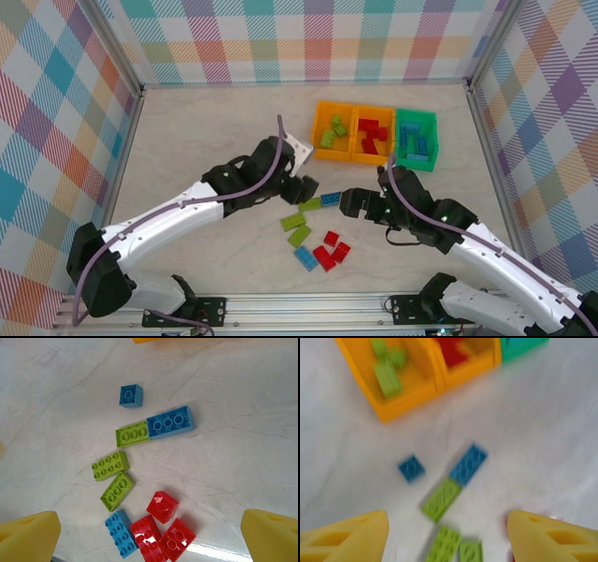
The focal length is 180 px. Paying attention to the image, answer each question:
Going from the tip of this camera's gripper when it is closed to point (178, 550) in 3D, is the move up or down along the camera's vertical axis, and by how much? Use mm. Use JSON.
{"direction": "down", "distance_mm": 91}

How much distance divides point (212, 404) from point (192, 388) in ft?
0.13

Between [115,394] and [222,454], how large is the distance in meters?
0.22

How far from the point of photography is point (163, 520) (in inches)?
9.58

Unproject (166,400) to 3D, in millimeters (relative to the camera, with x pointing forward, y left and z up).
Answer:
(285, -30, 78)

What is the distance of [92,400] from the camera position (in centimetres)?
36.5

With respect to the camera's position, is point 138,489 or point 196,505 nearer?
point 196,505

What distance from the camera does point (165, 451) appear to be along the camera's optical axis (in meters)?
0.28

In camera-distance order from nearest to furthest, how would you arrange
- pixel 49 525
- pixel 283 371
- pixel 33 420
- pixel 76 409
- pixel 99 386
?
pixel 49 525, pixel 283 371, pixel 99 386, pixel 76 409, pixel 33 420

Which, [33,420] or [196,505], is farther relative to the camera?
[33,420]

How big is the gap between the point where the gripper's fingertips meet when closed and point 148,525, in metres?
0.18

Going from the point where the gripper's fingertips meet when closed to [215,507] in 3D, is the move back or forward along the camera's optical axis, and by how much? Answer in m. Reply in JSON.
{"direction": "forward", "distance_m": 0.142}

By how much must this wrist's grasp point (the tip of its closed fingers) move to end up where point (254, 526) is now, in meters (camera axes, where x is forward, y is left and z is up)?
(-0.011, -0.047, 0.001)

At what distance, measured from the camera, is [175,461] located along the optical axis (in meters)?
0.27

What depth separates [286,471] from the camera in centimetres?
20.3

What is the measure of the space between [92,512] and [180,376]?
10.92 inches

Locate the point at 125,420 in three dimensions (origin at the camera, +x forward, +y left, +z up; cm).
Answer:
(32.0, 3.7, 5.3)

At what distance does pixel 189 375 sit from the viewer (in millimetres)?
271

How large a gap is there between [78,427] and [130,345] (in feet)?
0.61

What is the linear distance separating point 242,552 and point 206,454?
125mm

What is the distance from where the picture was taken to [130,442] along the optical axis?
11.79 inches

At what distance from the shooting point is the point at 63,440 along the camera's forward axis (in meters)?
0.40

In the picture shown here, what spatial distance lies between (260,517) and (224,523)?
0.17m

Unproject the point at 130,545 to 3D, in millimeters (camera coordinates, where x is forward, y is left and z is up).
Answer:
(264, 23, -138)

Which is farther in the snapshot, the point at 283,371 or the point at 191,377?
the point at 191,377

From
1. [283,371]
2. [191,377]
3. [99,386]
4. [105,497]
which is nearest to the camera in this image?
[283,371]

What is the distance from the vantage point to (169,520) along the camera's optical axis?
0.858 feet
